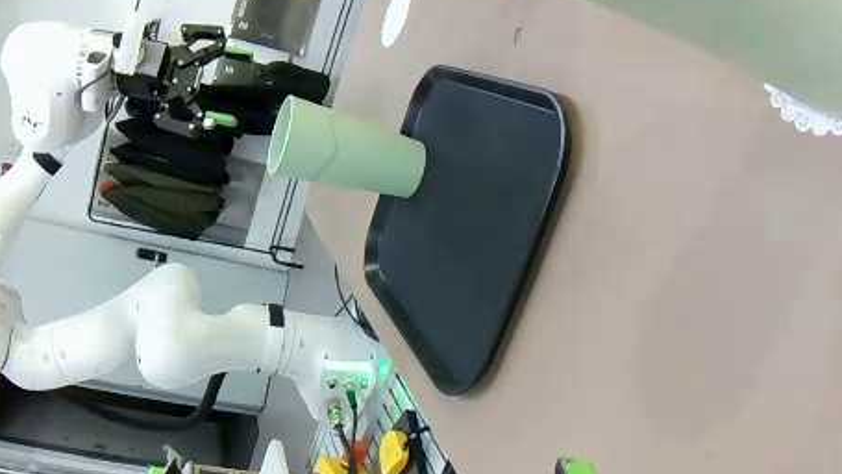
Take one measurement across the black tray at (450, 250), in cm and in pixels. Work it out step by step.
Actual size ≈ 26.5 cm
Edge pixels: (418, 357), (507, 82)
Apparent size = √((507 - 418)² + (357 - 82)²) = 289 px
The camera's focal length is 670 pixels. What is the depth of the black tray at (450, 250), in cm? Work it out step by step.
Distance = focal length × actual size / apparent size = 670 × 26.5 / 289 = 61.4 cm
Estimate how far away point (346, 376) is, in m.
1.07
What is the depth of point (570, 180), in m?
0.47
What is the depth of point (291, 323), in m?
1.07
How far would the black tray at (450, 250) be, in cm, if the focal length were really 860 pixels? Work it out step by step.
Distance = focal length × actual size / apparent size = 860 × 26.5 / 289 = 78.9 cm
